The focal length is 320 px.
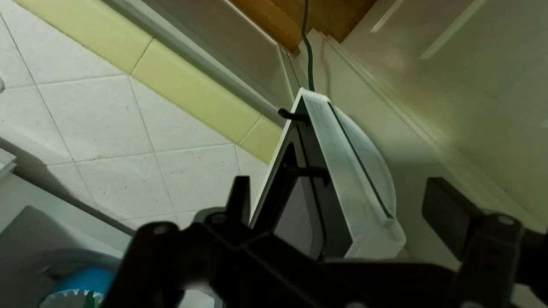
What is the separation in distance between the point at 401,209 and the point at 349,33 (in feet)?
2.995

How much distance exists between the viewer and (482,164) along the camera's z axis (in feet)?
1.502

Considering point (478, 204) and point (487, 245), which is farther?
point (478, 204)

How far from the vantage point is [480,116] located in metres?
0.507

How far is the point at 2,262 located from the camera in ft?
1.453

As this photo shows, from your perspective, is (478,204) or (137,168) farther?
(137,168)

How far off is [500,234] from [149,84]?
371 millimetres

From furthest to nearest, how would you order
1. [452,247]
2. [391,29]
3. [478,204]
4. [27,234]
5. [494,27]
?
[391,29], [494,27], [27,234], [478,204], [452,247]

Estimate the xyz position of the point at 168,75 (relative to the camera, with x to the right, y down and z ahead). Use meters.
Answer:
(-0.124, -0.093, 0.380)

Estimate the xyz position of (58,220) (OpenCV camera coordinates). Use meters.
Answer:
(-0.280, 0.087, 0.423)

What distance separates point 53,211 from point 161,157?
15.3 cm

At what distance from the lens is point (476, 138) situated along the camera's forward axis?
49.1 cm

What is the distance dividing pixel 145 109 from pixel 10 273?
1.015 feet

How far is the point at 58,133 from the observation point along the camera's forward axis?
1.349 ft

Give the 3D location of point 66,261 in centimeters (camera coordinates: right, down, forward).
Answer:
(-29.2, 15.1, 45.6)

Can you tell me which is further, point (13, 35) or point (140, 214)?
point (140, 214)

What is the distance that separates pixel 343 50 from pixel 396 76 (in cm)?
23.2

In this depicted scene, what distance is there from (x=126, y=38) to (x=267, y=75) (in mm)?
365

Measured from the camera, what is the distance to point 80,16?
1.125 ft

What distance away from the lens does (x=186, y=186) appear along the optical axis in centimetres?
46.4

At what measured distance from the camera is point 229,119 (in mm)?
412

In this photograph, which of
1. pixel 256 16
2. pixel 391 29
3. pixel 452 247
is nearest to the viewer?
pixel 452 247

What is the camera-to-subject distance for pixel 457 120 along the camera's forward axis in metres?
0.541
